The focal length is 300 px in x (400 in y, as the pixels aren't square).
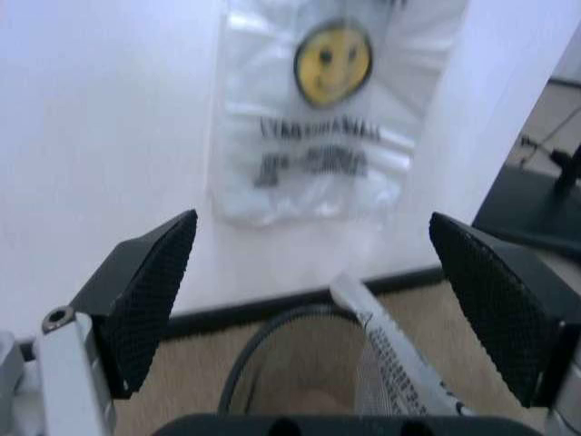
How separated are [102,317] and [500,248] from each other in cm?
11.5

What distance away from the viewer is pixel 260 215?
444 millimetres

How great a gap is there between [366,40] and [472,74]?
24.4 cm

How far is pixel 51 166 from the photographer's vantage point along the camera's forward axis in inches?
13.76

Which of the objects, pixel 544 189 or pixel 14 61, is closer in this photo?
pixel 14 61

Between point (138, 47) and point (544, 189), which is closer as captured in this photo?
point (138, 47)

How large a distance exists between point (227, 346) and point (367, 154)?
0.374 metres

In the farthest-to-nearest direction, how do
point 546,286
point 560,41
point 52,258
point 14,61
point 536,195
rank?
point 536,195 > point 560,41 > point 52,258 > point 14,61 > point 546,286

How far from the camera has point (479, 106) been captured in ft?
1.840

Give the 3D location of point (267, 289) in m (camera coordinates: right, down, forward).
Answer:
(-0.043, 0.105, 0.590)

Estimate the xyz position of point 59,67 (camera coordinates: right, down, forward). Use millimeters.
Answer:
(-242, -120, 307)

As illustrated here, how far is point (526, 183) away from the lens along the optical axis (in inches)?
49.57

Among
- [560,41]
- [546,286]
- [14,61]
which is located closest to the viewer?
[546,286]

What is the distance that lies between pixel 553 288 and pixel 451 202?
2.202ft

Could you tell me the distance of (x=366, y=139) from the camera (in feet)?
1.519

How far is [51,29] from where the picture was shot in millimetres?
291

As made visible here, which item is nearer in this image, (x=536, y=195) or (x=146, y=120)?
(x=146, y=120)

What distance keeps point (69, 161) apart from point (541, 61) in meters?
0.798

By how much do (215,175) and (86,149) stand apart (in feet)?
0.504

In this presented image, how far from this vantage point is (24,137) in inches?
12.84

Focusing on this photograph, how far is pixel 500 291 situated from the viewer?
87mm

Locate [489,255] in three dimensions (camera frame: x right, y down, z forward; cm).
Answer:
(6.3, 0.9, 9.2)

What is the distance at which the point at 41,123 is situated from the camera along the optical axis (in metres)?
0.325
